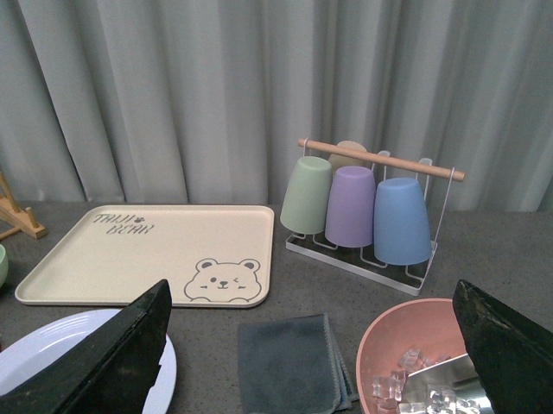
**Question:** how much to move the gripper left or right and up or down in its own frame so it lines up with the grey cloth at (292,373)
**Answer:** You'd move 0.9 centimeters to the right and 28.8 centimeters down.

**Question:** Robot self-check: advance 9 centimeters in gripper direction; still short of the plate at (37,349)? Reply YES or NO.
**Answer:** YES

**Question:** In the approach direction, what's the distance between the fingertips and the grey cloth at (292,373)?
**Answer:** The grey cloth at (292,373): 17.1 centimeters.

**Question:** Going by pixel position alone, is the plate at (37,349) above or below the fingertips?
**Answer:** In the frame, the plate at (37,349) is below the fingertips.

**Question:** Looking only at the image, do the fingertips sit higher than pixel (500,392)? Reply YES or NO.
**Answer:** YES.

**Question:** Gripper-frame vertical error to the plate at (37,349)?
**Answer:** The gripper's vertical error to the plate at (37,349), expressed in its own frame, is 27.7 centimeters down.

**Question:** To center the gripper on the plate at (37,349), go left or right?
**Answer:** I'd say left.

